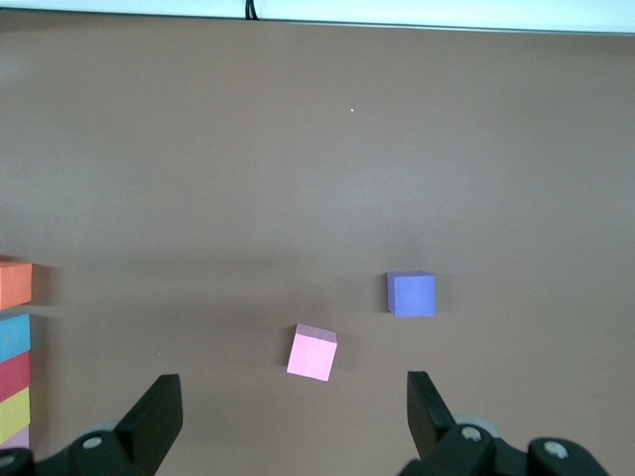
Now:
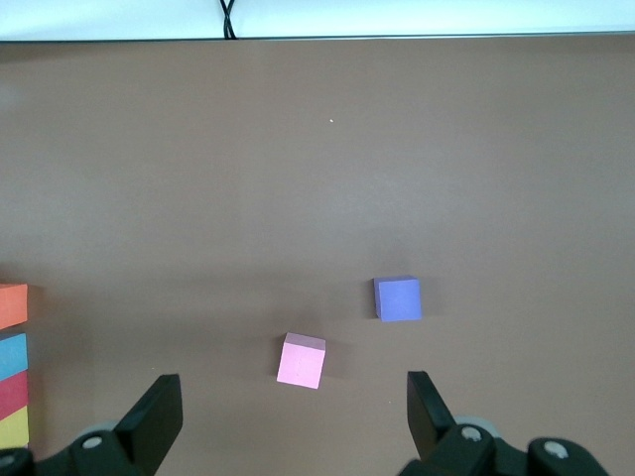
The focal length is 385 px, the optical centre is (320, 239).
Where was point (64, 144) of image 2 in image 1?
[75, 120]
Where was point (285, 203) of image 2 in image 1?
[301, 192]
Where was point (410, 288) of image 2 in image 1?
[425, 284]
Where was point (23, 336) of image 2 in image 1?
[26, 317]
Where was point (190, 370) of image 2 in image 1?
[197, 358]
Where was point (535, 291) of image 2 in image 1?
[547, 291]
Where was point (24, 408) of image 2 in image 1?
[25, 389]
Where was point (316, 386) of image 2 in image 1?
[326, 378]
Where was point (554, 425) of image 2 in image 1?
[556, 425]
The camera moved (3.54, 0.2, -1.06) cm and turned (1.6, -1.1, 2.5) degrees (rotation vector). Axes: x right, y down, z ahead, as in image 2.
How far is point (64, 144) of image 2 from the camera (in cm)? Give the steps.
In image 1: (75, 120)
Lens distortion: small
Corrected for the turn = (75, 120) rotated by (-1.6, 1.1, -2.5) degrees = (82, 143)
Disparity in x = 82 - 64 = 18 px
Pixels from centre = 82 - 320 = -238 px
Depth = (focal length * move right - pixels from centre * move ahead) / disparity = (385 * 3.54 - (-238) * (-1.06)) / 18 = (1362.9 - 252.28) / 18 = 1110.62 / 18 = 61.7 cm
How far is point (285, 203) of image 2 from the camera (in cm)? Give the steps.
In image 1: (301, 192)
Lens distortion: small
Corrected for the turn = (301, 192) rotated by (-1.6, 1.1, -2.5) degrees = (307, 204)
Disparity in x = 307 - 285 = 22 px
Pixels from centre = 307 - 320 = -13 px
Depth = (focal length * move right - pixels from centre * move ahead) / disparity = (385 * 3.54 - (-13) * (-1.06)) / 22 = (1362.9 - 13.78) / 22 = 1349.12 / 22 = 61.3 cm
